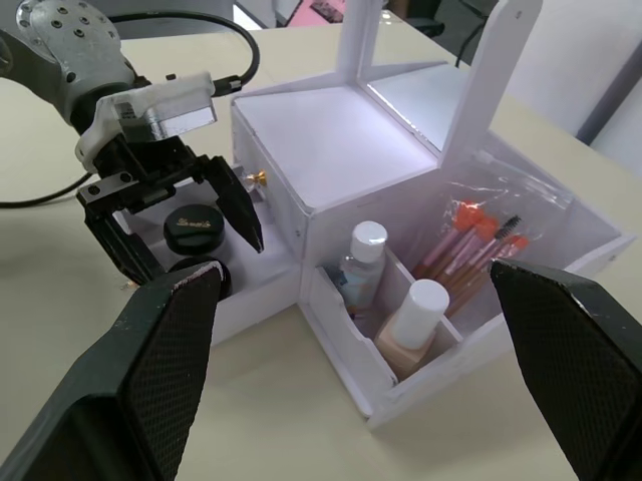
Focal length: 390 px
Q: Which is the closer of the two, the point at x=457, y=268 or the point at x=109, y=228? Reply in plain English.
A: In the comparison between the point at x=457, y=268 and the point at x=109, y=228, the closer to the camera is the point at x=109, y=228.
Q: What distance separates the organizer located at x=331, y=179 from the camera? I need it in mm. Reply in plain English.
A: The z-distance from the camera to the organizer located at x=331, y=179 is 286 mm.
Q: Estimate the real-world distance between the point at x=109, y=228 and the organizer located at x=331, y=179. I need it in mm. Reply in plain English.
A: The point at x=109, y=228 and the organizer located at x=331, y=179 sit about 150 mm from each other.
